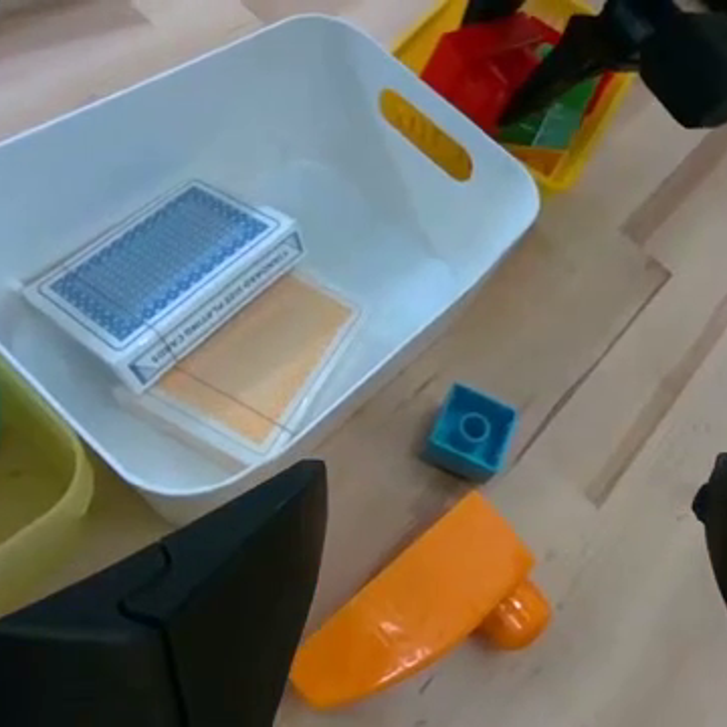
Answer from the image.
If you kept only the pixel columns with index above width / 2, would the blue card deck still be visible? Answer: no
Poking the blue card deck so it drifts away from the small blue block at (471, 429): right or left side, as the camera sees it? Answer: right
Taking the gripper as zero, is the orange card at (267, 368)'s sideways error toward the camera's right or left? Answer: left
